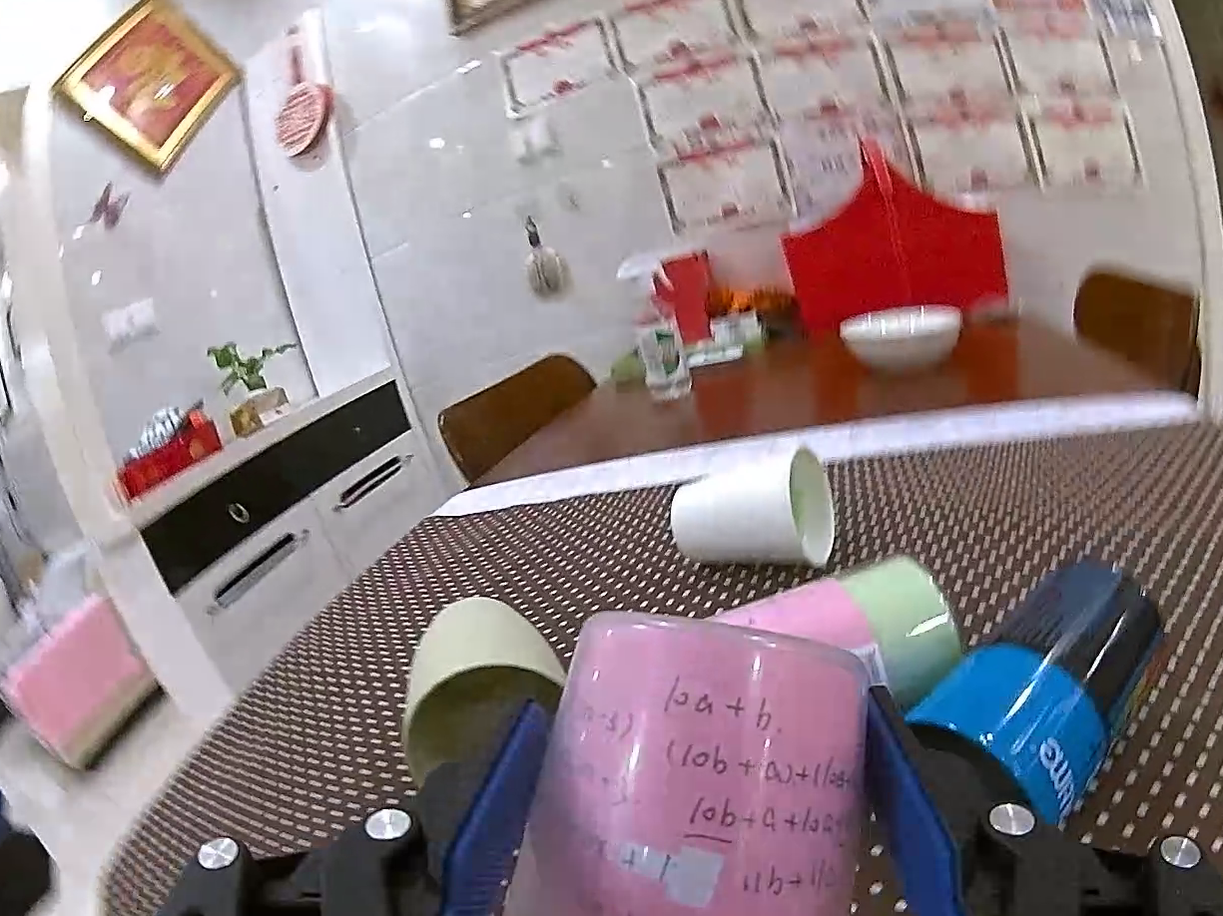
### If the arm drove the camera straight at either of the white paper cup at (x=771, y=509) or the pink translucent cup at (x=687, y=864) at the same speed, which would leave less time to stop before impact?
The pink translucent cup.

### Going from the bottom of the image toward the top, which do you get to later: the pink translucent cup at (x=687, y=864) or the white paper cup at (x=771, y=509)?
The white paper cup.

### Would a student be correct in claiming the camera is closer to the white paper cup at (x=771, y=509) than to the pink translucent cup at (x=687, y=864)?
No.

